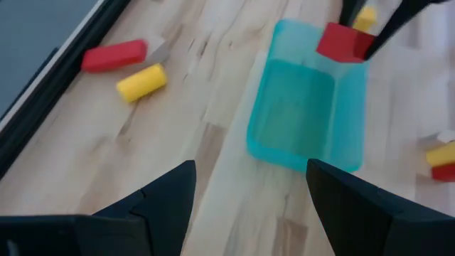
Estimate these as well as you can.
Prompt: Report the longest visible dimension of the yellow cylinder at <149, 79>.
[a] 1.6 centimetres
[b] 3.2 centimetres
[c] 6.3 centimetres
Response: c

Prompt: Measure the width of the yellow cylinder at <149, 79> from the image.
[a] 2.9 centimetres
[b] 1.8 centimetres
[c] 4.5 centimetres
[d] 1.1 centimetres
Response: a

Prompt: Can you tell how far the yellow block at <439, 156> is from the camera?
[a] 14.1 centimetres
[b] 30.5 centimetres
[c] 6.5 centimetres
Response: b

